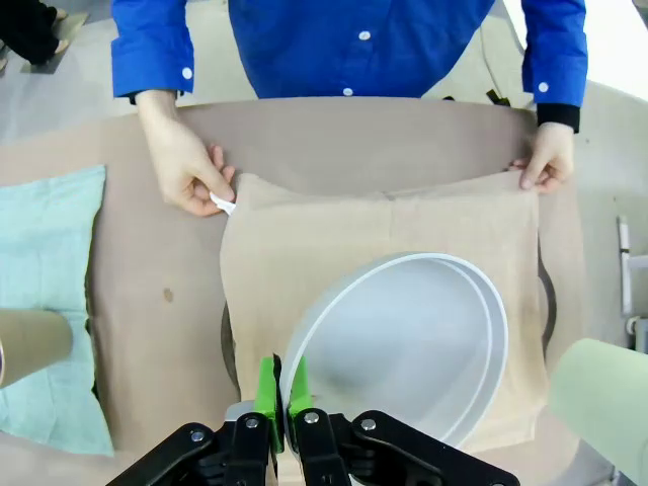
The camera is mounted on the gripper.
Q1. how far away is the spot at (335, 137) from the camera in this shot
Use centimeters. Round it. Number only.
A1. 45

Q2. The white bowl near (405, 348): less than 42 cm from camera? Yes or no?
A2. Yes.

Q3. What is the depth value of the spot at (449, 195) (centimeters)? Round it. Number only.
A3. 43

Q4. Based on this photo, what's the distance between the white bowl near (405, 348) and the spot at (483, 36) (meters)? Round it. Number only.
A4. 1.84

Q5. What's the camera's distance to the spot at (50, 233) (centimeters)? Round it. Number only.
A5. 39

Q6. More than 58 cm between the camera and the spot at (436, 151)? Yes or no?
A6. No.

